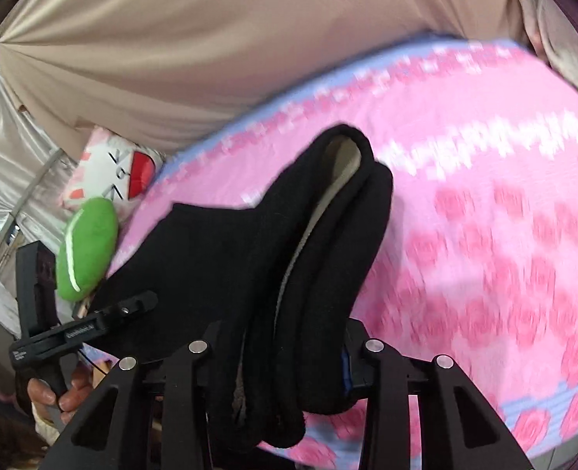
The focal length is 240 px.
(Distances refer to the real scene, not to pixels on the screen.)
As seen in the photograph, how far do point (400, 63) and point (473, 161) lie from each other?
1.064 ft

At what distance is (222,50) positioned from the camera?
0.379 metres

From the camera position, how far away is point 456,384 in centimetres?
5.2

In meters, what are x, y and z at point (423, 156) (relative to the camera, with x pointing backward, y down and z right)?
(-0.211, -0.081, 0.138)

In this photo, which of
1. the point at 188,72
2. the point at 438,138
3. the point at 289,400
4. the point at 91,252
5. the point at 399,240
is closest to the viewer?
the point at 289,400

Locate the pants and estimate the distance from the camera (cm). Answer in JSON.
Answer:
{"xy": [323, 252], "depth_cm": 10.1}

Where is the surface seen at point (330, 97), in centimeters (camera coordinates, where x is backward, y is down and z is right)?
(-41.0, -26.9, 8.3)

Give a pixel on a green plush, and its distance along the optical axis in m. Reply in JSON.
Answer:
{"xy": [86, 247], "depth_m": 0.521}

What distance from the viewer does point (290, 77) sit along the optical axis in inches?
18.92

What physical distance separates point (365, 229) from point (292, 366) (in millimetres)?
65

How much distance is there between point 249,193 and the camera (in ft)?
1.132

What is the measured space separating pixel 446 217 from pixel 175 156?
890 millimetres

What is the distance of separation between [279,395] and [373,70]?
537mm

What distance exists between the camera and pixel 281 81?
1.610 ft

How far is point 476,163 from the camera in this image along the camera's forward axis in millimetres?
170

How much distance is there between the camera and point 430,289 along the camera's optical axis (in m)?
0.143

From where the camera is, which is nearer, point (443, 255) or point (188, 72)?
point (443, 255)

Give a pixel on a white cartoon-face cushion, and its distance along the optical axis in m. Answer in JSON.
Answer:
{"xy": [125, 166], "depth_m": 0.692}

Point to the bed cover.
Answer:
[497,252]

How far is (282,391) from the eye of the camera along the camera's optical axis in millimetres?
74

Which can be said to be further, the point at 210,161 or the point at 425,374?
the point at 210,161
